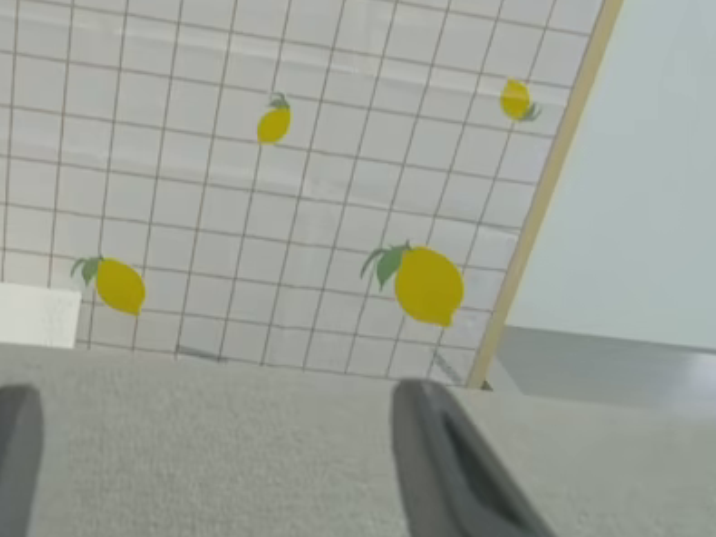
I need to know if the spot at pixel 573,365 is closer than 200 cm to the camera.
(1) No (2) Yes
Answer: (2) Yes
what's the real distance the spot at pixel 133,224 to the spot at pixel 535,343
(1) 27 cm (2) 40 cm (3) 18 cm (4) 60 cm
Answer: (4) 60 cm
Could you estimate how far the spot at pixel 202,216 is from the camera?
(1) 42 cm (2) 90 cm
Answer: (2) 90 cm
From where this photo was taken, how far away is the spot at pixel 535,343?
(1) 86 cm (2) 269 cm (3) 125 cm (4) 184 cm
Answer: (3) 125 cm
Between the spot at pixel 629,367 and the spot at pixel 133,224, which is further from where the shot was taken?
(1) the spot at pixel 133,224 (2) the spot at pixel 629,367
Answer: (2) the spot at pixel 629,367
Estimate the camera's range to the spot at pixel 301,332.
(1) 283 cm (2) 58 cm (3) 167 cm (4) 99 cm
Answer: (4) 99 cm
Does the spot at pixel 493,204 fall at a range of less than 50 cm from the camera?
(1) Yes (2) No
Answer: (2) No
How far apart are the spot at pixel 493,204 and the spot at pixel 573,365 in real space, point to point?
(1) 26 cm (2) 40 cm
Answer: (2) 40 cm
